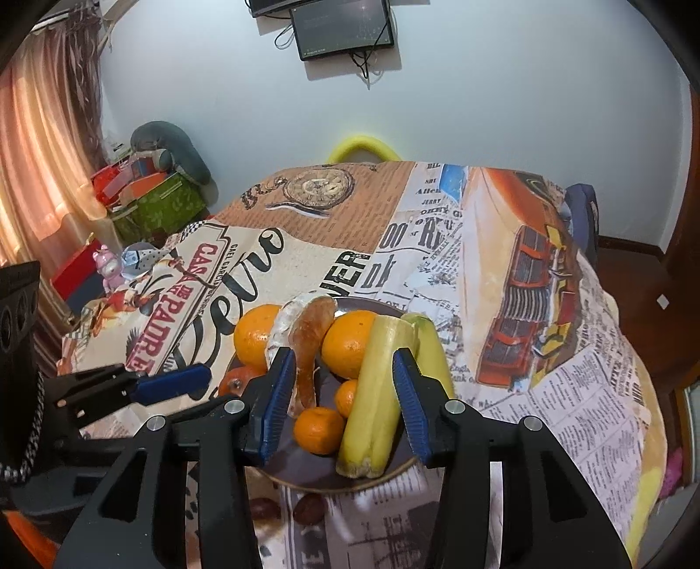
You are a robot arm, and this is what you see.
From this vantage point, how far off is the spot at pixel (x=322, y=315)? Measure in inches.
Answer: about 8.4 in
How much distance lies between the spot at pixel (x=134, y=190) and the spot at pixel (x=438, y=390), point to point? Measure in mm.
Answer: about 1527 mm
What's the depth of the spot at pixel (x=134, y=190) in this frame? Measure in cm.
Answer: about 100.6 cm
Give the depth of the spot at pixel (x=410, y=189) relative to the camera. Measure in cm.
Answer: about 44.4 cm
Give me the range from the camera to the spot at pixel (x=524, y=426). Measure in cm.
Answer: about 6.1 cm
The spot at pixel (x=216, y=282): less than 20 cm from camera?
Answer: no
